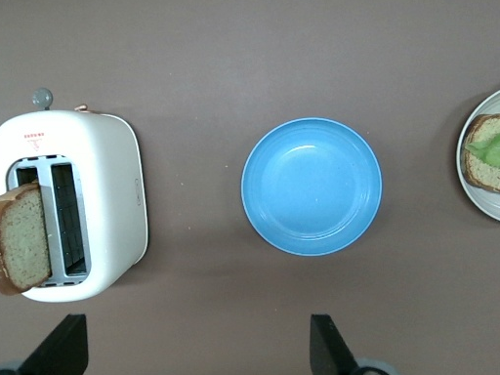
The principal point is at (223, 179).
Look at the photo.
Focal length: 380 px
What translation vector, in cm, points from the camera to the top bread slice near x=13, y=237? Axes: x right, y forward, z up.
-20.9, 37.4, -5.9
